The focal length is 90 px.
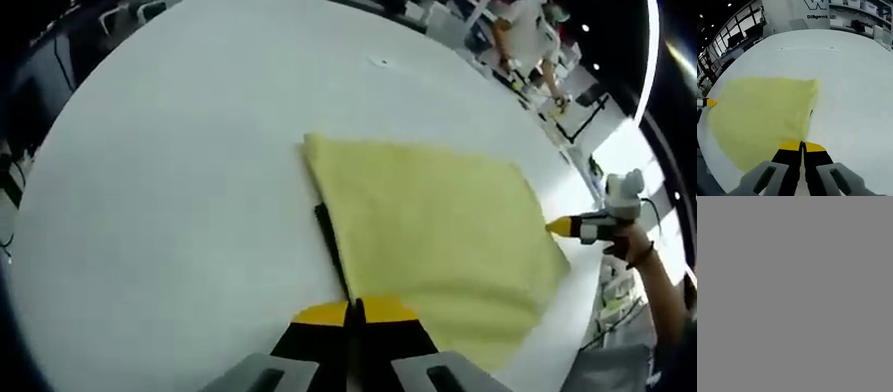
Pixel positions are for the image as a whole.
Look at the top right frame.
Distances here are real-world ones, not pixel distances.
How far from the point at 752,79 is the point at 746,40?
2265 mm

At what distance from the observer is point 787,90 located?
17.8 centimetres

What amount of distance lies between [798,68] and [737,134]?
22.5cm

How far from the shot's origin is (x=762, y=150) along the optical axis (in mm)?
114

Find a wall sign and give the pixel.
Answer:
[820,16]

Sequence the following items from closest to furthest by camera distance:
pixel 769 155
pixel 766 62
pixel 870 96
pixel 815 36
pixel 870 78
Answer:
1. pixel 769 155
2. pixel 870 96
3. pixel 870 78
4. pixel 766 62
5. pixel 815 36

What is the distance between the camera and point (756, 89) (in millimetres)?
206

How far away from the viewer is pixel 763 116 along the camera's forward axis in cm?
15.3

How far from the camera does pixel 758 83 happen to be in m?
0.221

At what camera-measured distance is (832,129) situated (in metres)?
0.119

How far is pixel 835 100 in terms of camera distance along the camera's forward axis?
0.484ft

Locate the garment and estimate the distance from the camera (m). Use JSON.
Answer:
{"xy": [763, 112], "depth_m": 0.158}

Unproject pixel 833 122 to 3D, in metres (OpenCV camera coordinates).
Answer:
(0.063, 0.039, 0.125)

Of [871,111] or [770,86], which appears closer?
[871,111]

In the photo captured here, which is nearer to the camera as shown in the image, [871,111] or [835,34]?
[871,111]

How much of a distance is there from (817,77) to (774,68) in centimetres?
14.2

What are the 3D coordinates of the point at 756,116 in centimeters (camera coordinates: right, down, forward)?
(-7.7, 3.5, 15.7)

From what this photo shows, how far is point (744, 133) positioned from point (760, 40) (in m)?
2.340

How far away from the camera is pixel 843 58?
0.750ft
